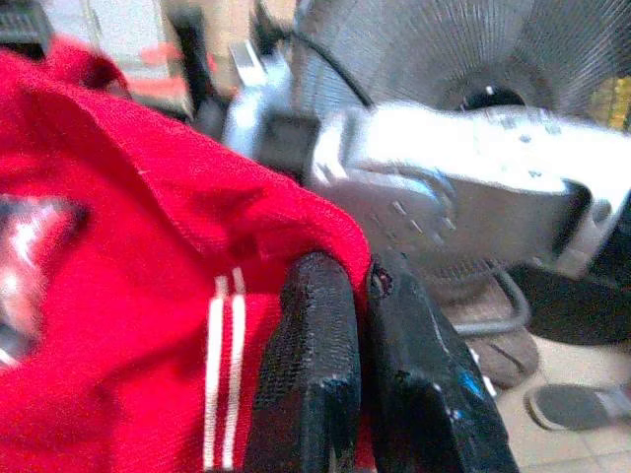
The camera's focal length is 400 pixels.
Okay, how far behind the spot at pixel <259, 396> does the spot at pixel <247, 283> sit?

Around 4.8 centimeters

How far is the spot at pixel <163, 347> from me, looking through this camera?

Around 11.5 centimeters

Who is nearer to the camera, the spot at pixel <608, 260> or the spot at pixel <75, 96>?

The spot at pixel <75, 96>

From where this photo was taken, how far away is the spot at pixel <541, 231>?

Around 15.1 centimeters

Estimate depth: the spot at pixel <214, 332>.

Around 10.9 centimeters

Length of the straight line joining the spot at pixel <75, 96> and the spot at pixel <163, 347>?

Around 7.4 centimeters

